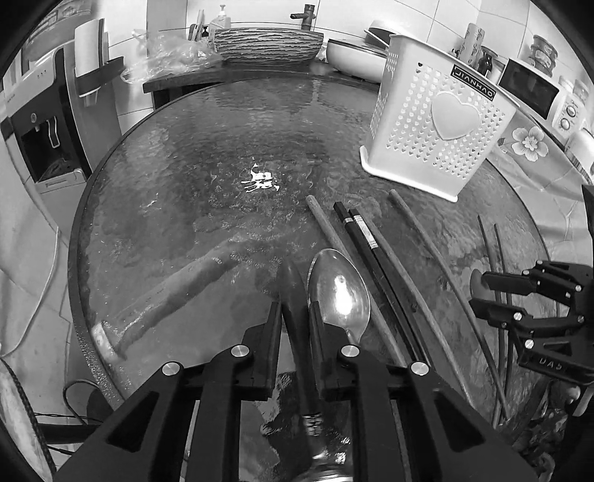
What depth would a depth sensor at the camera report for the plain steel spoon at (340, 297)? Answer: 4.7in
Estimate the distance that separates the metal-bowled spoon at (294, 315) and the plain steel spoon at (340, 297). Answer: 1.1in
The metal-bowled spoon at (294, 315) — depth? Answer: 4.4in
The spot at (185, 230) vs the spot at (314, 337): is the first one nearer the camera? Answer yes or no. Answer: no
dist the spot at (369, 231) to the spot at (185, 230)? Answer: 5.7in
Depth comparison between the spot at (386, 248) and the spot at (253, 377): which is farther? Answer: the spot at (386, 248)
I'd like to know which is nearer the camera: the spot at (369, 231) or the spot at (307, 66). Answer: the spot at (369, 231)
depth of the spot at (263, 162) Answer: 8.7in
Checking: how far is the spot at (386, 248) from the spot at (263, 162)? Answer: 5.7in
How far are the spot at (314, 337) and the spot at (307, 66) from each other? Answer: 33.9in
